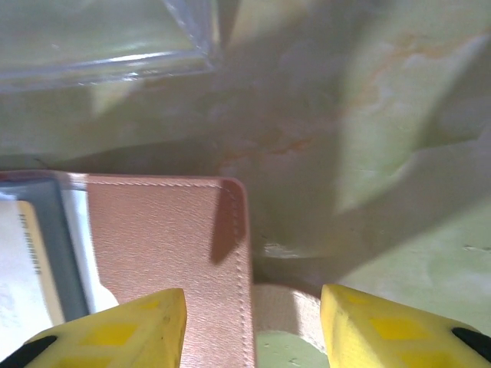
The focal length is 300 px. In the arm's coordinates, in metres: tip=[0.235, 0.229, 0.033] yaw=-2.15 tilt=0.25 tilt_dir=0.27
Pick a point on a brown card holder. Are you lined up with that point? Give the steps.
Brown card holder: at (166, 233)
Spot straight below the gripper: (255, 295)
Gap right in the image ≈ -0.028 m
Gap up in the image ≈ 0.020 m
Image right, in the arm's axes = (cos(yaw), sin(yaw)) = (cos(-2.15), sin(-2.15)) = (-0.547, -0.837)
Image up, in the arm's axes = (-sin(yaw), cos(yaw)) = (0.837, -0.547)
Move = gap right × image right + gap up × image up = -0.028 × (-0.547, -0.837) + 0.020 × (0.837, -0.547) = (0.032, 0.012) m
Goal = tip + move = (0.235, 0.229) + (0.032, 0.012) = (0.267, 0.241) m
Distance to move = √(0.032² + 0.012²) = 0.034 m
Lined up (within 0.02 m)? 0.034 ≥ 0.02, so no
